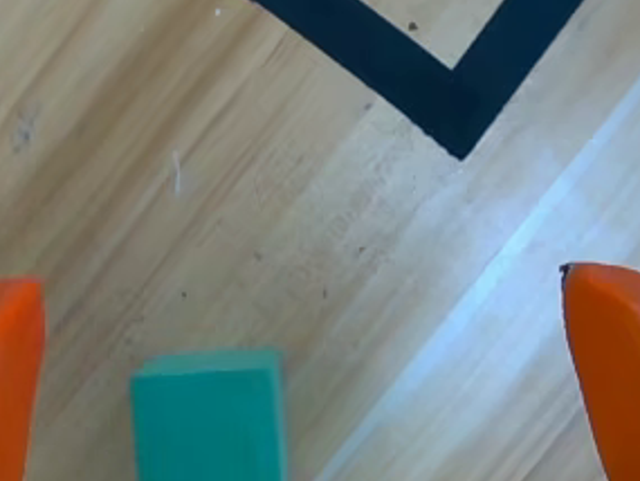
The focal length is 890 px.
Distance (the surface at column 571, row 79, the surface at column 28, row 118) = 17.3 centimetres
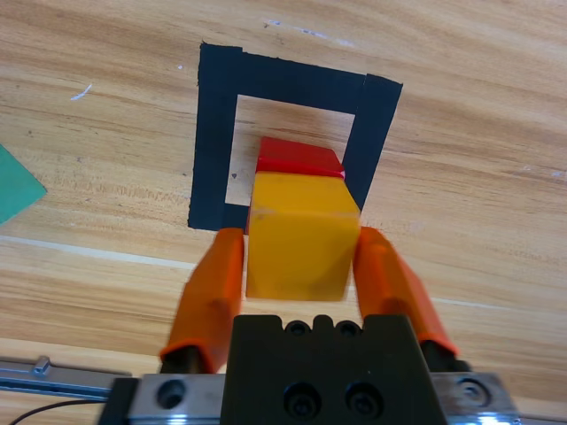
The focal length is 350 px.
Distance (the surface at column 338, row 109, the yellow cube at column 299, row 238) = 9.1 centimetres
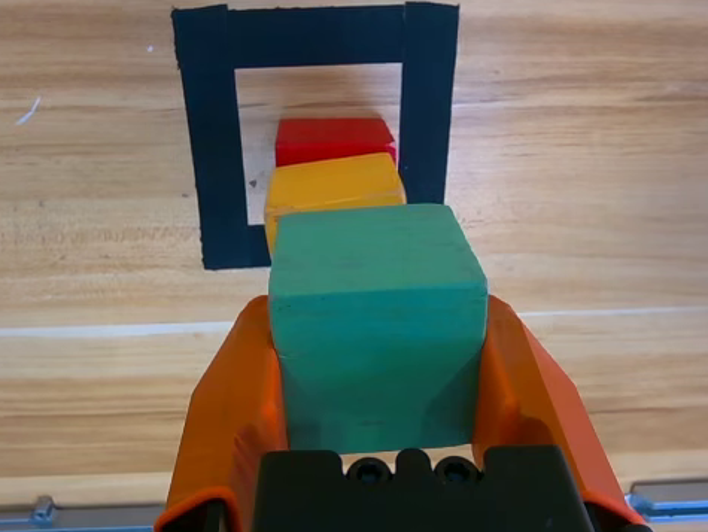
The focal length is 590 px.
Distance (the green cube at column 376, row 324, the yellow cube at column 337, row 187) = 6.6 centimetres
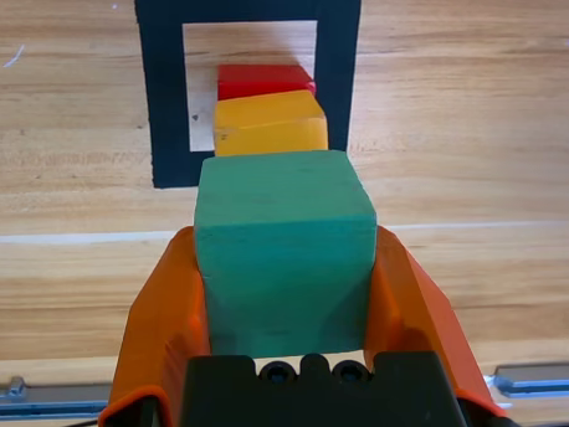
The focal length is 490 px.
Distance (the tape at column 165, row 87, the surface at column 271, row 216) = 14.9 centimetres
